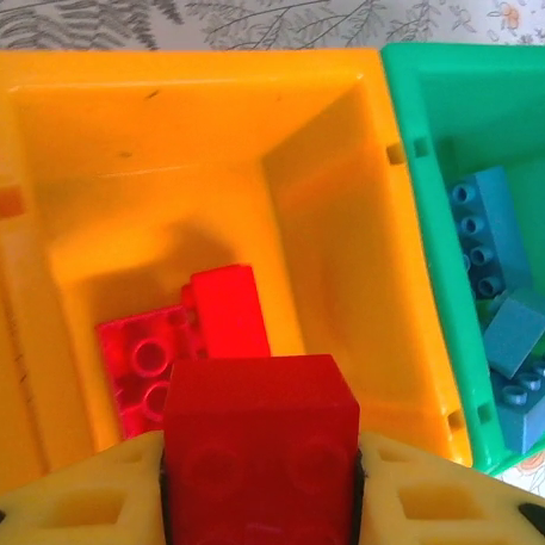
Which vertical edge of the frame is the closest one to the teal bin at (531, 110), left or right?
right
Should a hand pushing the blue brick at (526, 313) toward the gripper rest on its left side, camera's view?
no
